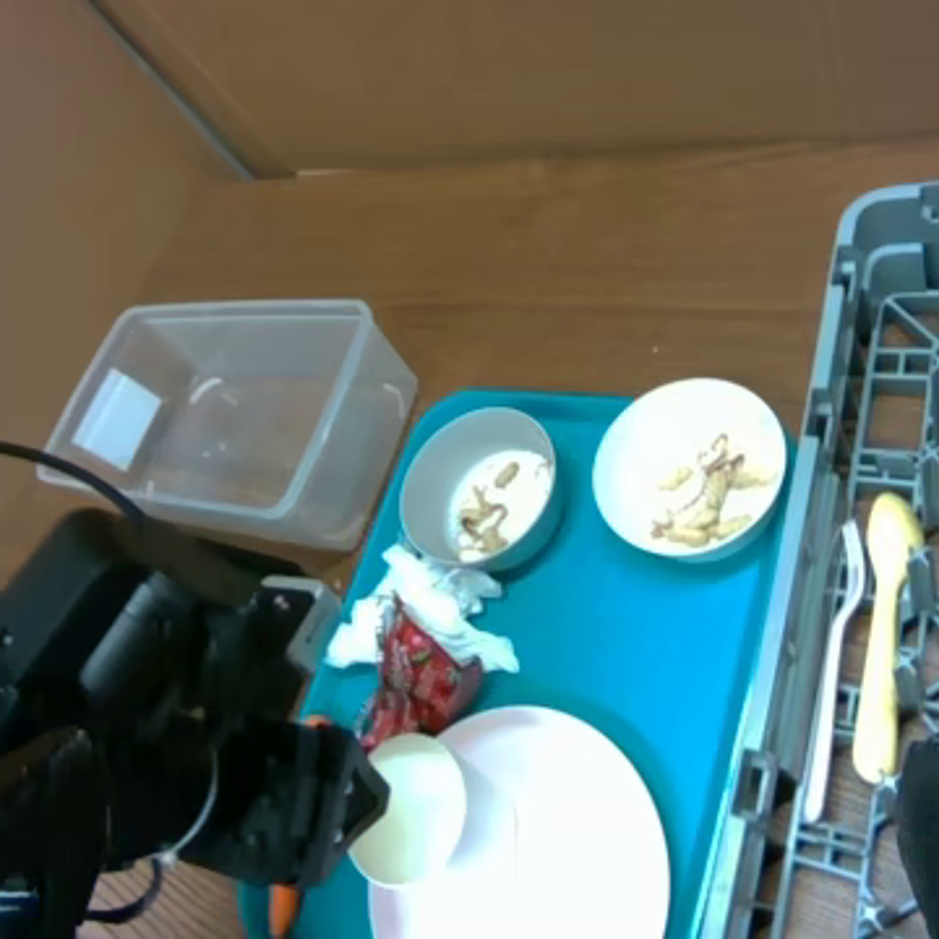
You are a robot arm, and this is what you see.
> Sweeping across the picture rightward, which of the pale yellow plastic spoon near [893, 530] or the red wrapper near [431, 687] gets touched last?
The pale yellow plastic spoon.
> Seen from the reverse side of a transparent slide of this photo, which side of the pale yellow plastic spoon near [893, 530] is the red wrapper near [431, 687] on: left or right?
Right.
